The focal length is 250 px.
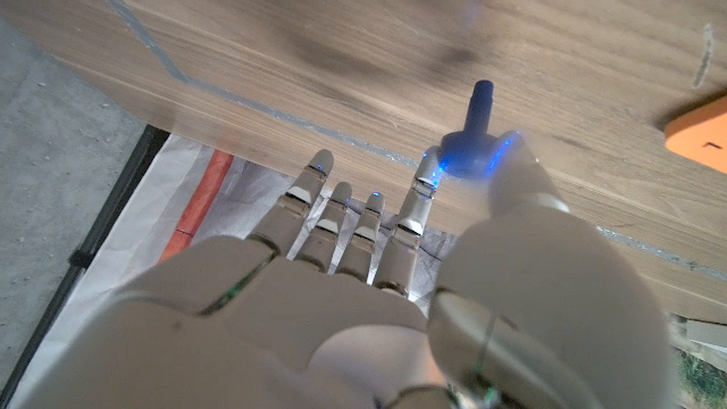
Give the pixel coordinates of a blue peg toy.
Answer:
[479, 130]

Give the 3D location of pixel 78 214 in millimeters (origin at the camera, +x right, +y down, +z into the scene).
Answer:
(-512, 1, 451)

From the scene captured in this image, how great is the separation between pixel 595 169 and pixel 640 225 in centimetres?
12.9

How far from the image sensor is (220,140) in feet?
1.471

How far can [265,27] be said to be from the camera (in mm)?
180

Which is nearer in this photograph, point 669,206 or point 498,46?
point 498,46

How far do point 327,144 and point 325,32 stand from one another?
165mm

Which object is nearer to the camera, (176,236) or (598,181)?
(598,181)

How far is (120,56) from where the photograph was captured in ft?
0.919

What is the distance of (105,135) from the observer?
448 mm

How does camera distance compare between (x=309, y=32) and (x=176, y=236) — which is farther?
(x=176, y=236)

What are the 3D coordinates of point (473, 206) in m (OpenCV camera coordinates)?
(0.152, -0.010, 0.366)

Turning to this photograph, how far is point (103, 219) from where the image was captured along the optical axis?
1.578 ft

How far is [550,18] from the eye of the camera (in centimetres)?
12.1

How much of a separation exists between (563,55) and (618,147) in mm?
95

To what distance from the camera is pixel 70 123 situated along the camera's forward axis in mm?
397

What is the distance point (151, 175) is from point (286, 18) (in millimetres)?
498

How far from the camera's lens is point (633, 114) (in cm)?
15.4
